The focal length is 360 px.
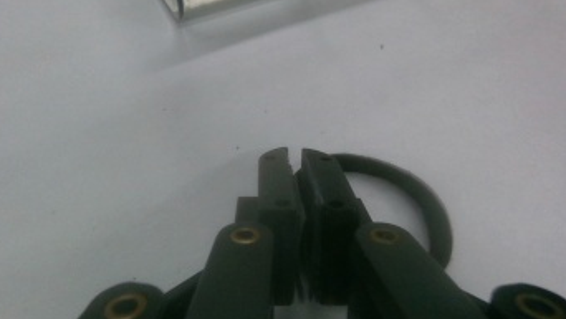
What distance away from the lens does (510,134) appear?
0.143 m

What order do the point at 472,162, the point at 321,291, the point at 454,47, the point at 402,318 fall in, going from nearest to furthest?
the point at 402,318, the point at 321,291, the point at 472,162, the point at 454,47

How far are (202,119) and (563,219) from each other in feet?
0.423

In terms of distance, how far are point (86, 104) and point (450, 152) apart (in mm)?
135

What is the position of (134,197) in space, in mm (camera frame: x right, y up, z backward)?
(-48, -12, -114)

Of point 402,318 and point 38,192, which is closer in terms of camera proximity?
point 402,318

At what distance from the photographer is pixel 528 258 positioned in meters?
0.118

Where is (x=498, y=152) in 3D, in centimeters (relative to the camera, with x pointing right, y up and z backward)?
(8.0, 0.2, -13.8)

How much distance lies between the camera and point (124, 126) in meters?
0.126

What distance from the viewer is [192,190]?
11.7cm

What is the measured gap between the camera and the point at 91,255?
4.08 inches

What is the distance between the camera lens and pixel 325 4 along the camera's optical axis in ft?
0.554

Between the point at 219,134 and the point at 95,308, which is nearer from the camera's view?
the point at 95,308

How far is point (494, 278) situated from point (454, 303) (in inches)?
2.88

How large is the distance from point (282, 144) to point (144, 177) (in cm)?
4.9

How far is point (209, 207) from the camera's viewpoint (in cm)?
11.5

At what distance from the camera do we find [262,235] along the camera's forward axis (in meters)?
0.070

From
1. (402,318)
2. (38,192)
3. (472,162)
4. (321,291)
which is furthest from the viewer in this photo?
(472,162)

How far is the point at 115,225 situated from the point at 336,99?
9.1cm

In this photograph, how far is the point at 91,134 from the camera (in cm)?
12.3

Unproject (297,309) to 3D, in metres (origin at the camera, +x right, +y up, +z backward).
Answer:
(0.004, -0.042, -0.101)

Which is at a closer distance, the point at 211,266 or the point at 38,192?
the point at 211,266

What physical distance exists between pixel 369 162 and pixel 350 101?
0.039 m
